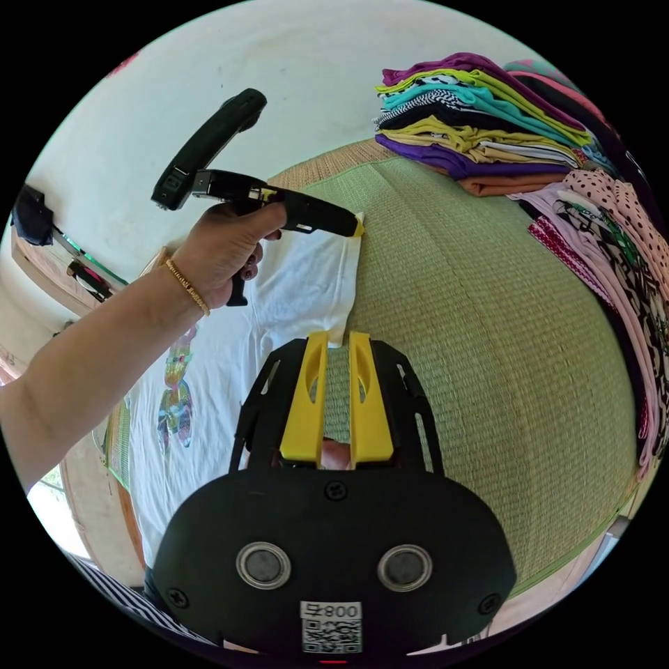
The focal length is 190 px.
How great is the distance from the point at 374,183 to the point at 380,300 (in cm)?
32.7

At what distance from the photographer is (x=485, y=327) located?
0.181 m

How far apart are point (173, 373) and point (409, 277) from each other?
21.20 inches

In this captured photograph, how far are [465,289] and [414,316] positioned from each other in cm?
7.6

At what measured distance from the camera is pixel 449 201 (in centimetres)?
26.5

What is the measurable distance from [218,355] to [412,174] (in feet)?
1.845

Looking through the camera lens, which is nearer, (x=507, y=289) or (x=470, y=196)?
(x=507, y=289)

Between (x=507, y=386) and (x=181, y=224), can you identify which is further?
(x=181, y=224)

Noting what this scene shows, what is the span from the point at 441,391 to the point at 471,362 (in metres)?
0.046

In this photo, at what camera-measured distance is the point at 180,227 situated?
0.720 metres

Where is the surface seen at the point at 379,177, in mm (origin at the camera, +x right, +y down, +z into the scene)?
(101, -388, 362)

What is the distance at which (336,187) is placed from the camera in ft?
1.328

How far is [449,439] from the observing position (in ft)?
0.513

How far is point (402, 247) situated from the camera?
262mm

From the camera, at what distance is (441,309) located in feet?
0.687

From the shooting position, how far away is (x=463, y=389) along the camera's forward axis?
6.67 inches

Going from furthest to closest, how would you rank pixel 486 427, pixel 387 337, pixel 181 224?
pixel 181 224, pixel 387 337, pixel 486 427

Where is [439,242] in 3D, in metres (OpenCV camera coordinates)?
(0.150, -0.143, 0.242)

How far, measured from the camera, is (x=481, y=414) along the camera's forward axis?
153 mm

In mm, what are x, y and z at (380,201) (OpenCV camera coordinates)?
(86, -272, 321)

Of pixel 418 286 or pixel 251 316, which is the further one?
pixel 251 316

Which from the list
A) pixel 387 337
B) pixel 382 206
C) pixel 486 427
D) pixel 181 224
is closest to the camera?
pixel 486 427

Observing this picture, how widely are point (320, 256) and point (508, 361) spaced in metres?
0.308
